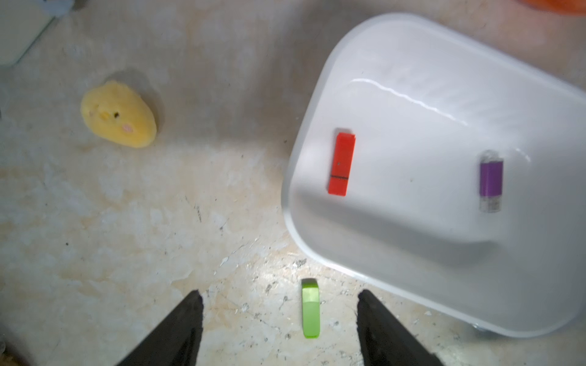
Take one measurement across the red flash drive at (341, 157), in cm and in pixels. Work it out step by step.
True size ≈ 5.5 cm
Endpoints: (336, 194), (346, 133)
Size in the image = √((346 − 336)² + (194 − 133)²) = 62 px
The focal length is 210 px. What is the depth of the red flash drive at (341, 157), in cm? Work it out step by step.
Depth = focal length × true size ÷ size in the image = 210 × 5.5 ÷ 62 = 18.6 cm
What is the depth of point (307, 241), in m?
0.150
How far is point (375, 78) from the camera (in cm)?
18.7
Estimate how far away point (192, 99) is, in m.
0.198
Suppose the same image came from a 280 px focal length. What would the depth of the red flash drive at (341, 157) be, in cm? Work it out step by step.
Depth = focal length × true size ÷ size in the image = 280 × 5.5 ÷ 62 = 24.8 cm
